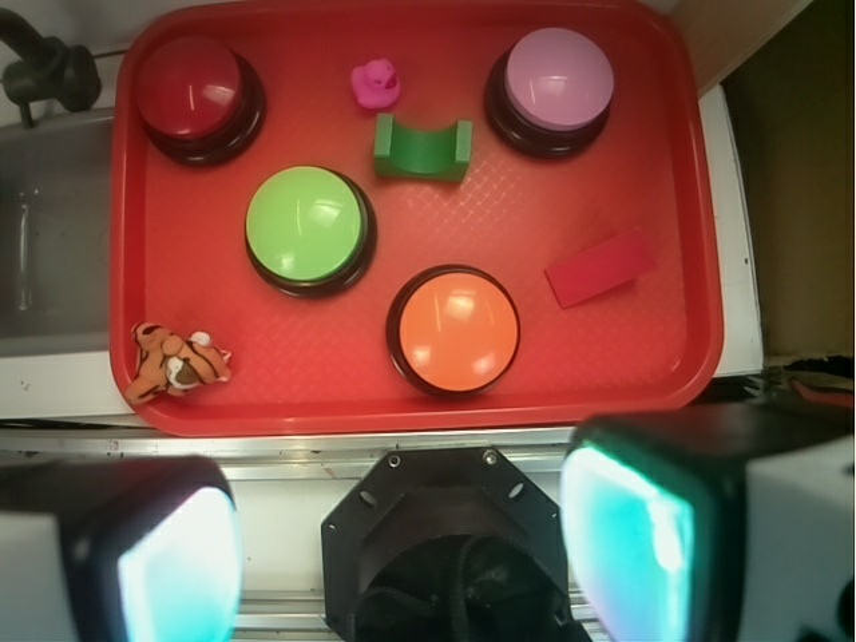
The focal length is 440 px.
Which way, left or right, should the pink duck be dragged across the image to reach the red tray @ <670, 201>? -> Right
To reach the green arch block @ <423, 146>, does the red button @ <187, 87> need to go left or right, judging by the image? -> Right
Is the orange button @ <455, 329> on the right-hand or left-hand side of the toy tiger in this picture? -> Right
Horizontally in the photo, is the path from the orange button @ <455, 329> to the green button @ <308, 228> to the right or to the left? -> Left
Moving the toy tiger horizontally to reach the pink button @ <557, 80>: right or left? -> Right
